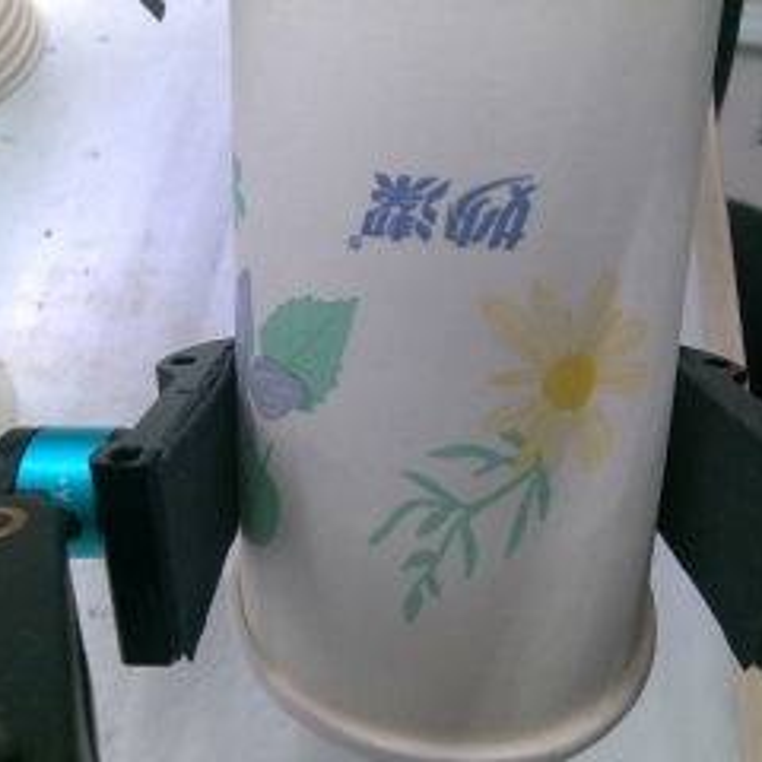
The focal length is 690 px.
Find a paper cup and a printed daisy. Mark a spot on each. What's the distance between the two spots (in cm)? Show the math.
Paper cup: pixel (468, 134), depth ≈ 6.1 cm
Printed daisy: pixel (576, 347), depth ≈ 6.9 cm
Difference in the image plane ≈ 2.2 cm
Depth difference = 6.9 - 6.1 = 0.8 cm
Distance = sqrt(difference in the image plane^2 + depth difference^2) = sqrt(2.2^2 + 0.8^2) = 2.3 cm
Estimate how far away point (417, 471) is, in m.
0.07
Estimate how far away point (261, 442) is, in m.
0.08
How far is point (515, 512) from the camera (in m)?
0.07
